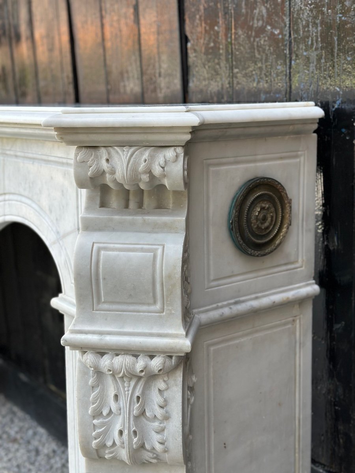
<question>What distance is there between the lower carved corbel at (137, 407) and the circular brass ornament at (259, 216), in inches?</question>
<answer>13.0 in.</answer>
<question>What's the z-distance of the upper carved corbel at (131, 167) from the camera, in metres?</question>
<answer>1.091 m.</answer>
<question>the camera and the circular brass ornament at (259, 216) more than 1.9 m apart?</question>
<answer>No.</answer>
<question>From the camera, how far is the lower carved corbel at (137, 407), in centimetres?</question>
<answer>113.6 cm.</answer>
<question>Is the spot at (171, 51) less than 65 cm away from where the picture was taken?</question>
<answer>No.</answer>
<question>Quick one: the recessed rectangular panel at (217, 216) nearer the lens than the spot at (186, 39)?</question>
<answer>Yes.</answer>
